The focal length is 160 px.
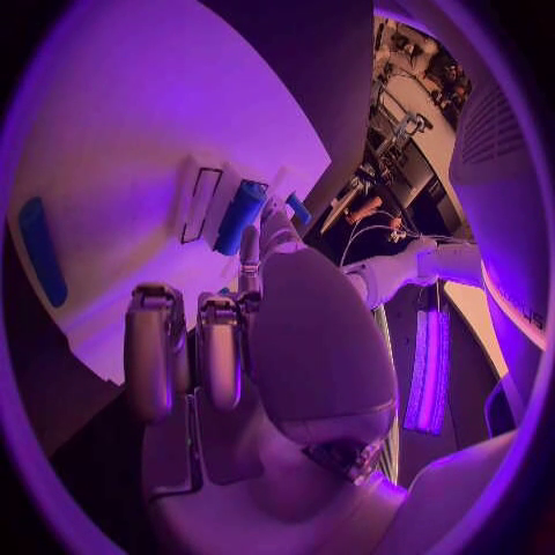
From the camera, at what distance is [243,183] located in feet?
0.354

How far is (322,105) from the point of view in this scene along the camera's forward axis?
126 mm

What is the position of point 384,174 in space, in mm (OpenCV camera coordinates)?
(463, -344, 504)

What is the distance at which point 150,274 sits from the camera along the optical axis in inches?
4.46

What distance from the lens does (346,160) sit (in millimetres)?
343

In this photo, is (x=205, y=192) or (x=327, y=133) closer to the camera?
(x=205, y=192)

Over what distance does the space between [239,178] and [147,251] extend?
84mm

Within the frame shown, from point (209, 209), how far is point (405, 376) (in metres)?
2.338

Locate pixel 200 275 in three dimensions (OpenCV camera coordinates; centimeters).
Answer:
(-9.8, -0.1, 19.4)

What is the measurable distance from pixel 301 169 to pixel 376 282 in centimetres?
29.8

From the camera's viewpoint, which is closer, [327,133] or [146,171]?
[146,171]

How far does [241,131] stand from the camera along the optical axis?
0.301 feet

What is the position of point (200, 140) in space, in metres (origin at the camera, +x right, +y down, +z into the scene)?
(-0.045, -0.067, 0.075)

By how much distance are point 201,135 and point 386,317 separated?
10.066 ft

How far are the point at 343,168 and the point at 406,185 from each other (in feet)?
3.852

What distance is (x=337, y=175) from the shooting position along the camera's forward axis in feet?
1.252

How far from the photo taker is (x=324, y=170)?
277mm

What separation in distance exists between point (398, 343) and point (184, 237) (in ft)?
8.636

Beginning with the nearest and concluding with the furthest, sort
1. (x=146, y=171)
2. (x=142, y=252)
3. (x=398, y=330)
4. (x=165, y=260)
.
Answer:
(x=146, y=171) → (x=142, y=252) → (x=165, y=260) → (x=398, y=330)

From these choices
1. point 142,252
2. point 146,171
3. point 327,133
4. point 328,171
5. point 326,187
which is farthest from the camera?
point 326,187

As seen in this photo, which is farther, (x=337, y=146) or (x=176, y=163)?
(x=337, y=146)

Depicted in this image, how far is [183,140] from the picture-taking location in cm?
6.7

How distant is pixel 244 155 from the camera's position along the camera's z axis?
112 millimetres
